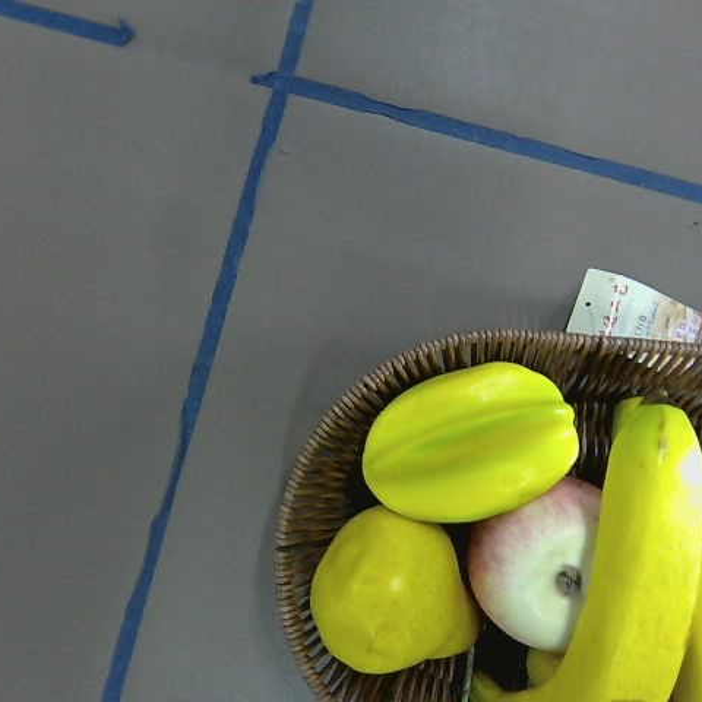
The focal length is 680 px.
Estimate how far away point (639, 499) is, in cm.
27.1
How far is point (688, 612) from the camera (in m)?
0.271
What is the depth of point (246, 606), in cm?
37.5
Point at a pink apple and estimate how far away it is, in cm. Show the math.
Pixel: (530, 555)
Edge pixels: (517, 638), (538, 498)
Apparent span = √((538 - 517)² + (638 - 498)²) = 142 px
Actual span ≈ 6.5 cm
Distance = focal length × actual span / apparent span = 680 × 6.5 / 142 = 31.1 cm
